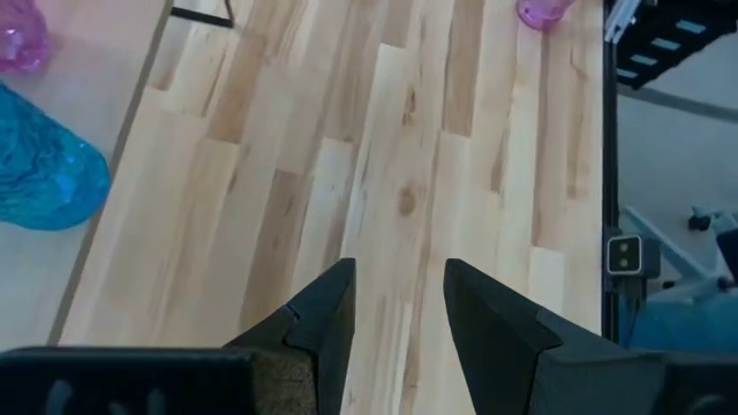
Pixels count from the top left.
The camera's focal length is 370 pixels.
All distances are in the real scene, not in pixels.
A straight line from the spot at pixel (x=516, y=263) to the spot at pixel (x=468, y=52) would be 28.1 centimetres long.
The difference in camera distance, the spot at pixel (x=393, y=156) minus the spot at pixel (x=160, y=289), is 7.3 centimetres.
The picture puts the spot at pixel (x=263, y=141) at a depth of 42.1 centimetres.
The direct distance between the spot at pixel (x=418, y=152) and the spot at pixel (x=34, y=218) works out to 35.2 centimetres.
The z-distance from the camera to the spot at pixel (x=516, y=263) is 43.6 centimetres.
